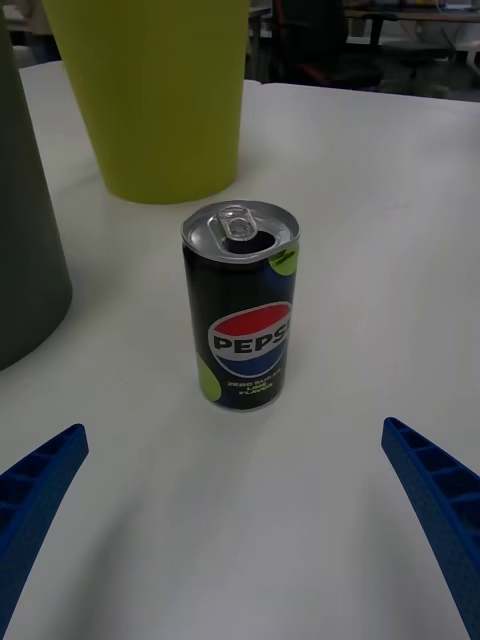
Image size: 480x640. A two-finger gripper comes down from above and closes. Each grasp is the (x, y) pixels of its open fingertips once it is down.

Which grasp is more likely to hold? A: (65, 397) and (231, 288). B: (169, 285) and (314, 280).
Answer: B

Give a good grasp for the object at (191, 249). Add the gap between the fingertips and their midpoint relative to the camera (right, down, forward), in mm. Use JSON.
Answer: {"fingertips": [[166, 284], [318, 281]], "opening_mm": 74, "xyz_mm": [2, -19, 192]}

